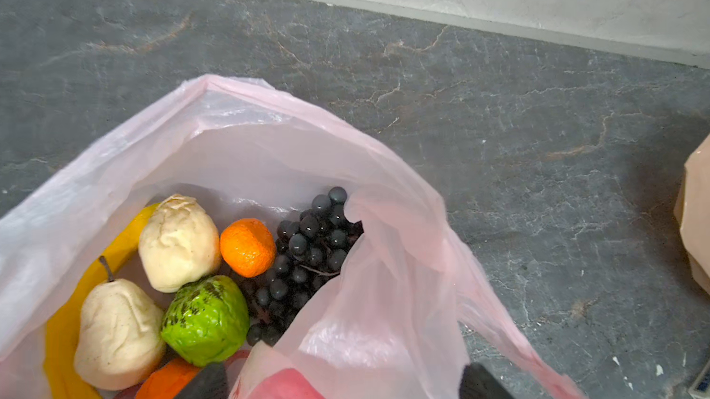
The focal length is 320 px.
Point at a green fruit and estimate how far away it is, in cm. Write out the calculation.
Location: (205, 319)
Opposite edges: (178, 290), (237, 349)
Span in pixels = √((237 - 178)² + (349 - 290)²) = 83 px
True span ≈ 7.0 cm
Depth = focal length × true span / span in pixels = 320 × 7.0 / 83 = 27.0 cm
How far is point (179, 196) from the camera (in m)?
0.298
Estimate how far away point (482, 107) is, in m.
0.407
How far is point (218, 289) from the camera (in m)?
0.268
